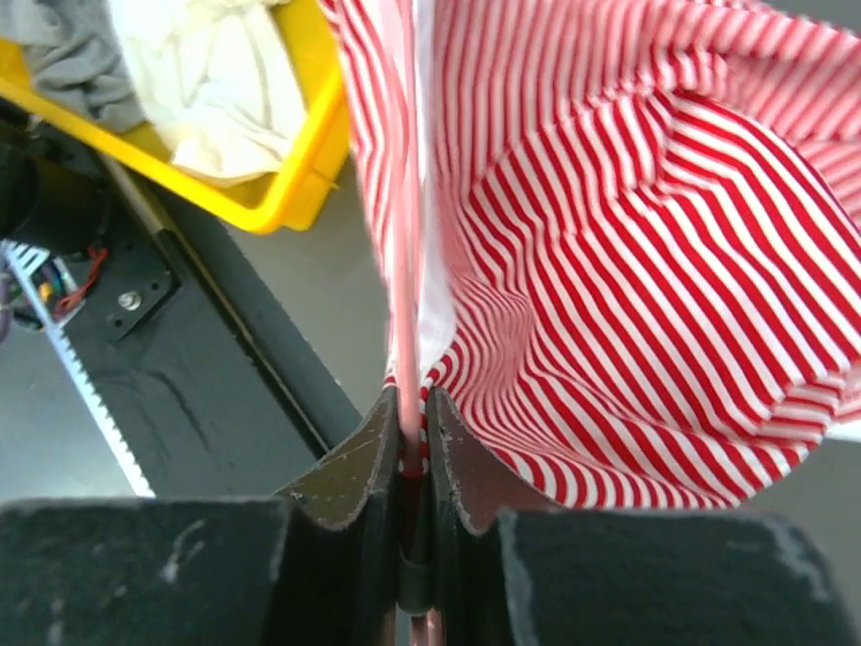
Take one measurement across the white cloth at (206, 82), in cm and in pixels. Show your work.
Physical size ≈ 11.5 cm
Opposite edges: (138, 100), (288, 61)
Size in pixels = √((288 - 138)² + (100 - 61)²) = 155 px
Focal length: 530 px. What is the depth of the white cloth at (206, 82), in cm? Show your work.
Depth = focal length × physical size / size in pixels = 530 × 11.5 / 155 = 39.3 cm
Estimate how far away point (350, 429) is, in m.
0.345
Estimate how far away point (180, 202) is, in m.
0.404
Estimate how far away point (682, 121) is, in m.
0.256
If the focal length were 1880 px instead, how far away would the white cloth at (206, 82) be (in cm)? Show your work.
Depth = focal length × physical size / size in pixels = 1880 × 11.5 / 155 = 139.5 cm
